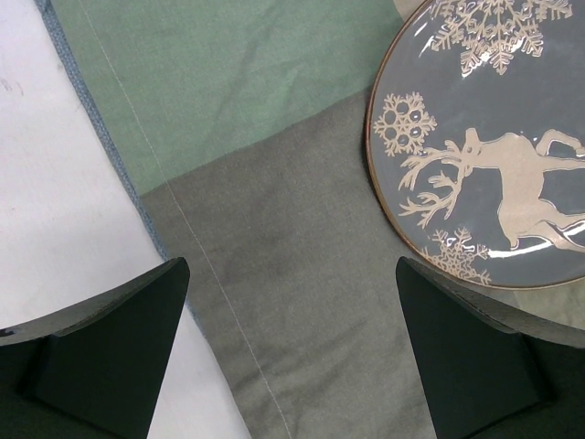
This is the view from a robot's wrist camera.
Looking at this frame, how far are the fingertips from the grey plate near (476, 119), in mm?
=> 185
